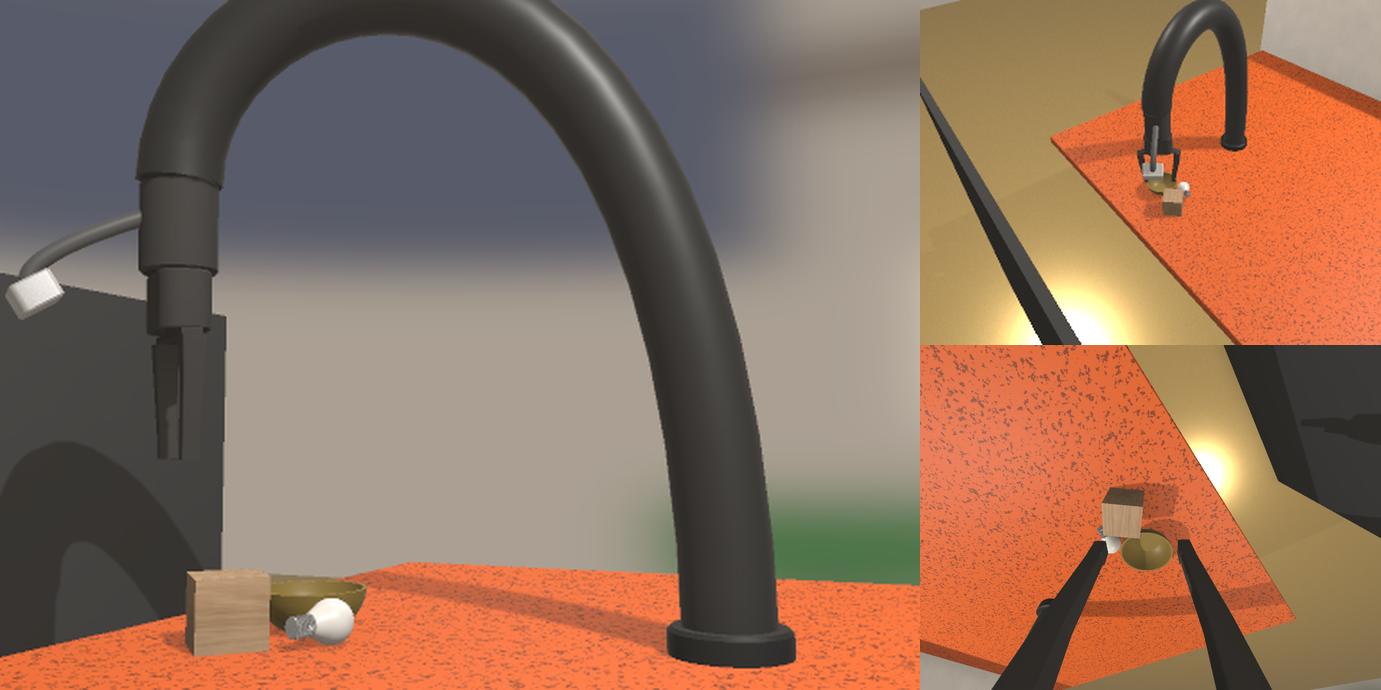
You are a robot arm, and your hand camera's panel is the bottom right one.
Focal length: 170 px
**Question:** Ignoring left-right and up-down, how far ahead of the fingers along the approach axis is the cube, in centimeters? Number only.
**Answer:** 8.7

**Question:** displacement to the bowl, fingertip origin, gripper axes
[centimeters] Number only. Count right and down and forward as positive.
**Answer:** (0.0, 13.2, 14.0)

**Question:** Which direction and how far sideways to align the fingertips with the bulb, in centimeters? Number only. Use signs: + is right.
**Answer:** -6.2

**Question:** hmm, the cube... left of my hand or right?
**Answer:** left

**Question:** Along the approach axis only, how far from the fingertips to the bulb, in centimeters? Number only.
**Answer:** 11.5

